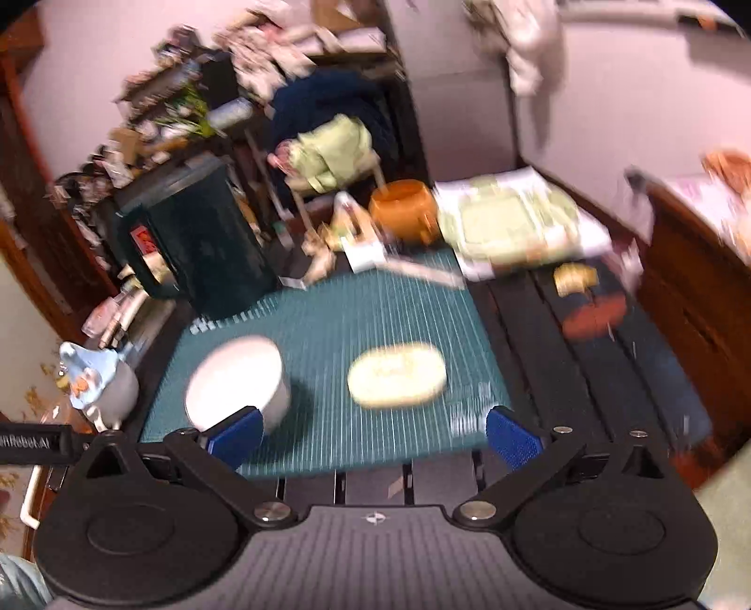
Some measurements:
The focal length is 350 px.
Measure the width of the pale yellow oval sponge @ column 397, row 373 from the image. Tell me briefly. roughly 98 mm
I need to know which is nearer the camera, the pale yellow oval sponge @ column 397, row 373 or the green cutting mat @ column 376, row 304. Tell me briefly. the pale yellow oval sponge
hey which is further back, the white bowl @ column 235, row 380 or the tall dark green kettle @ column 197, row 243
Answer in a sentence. The tall dark green kettle is the farther one.
